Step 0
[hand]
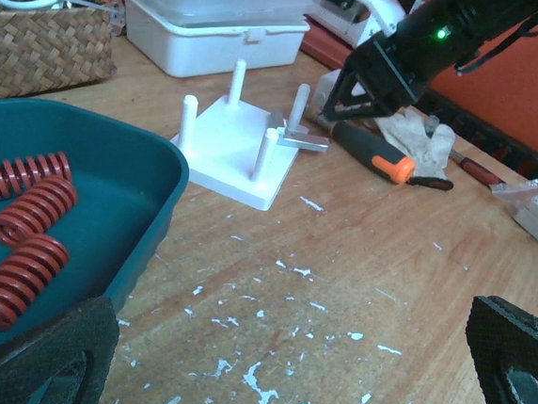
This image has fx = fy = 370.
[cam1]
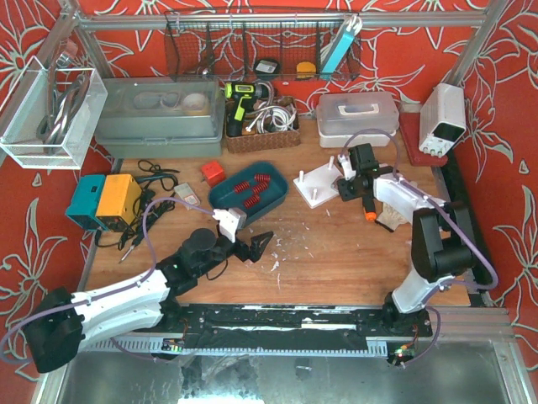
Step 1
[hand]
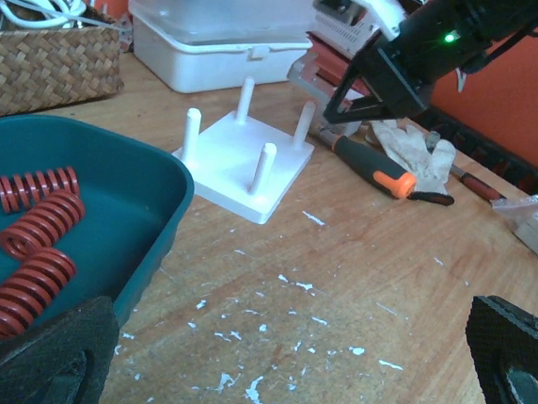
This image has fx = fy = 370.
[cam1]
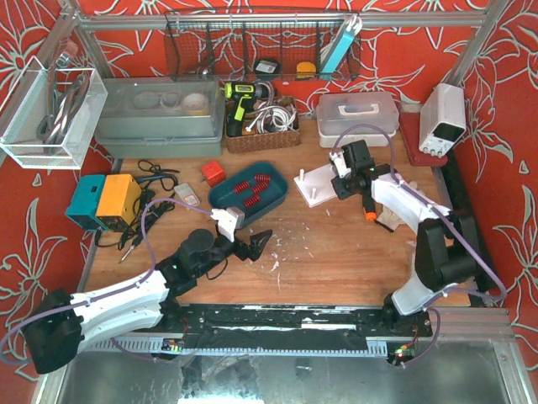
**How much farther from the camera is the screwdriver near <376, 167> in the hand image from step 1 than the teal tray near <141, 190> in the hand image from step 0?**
14.3 cm

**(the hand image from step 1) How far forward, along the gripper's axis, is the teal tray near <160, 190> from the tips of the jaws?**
20.3 cm

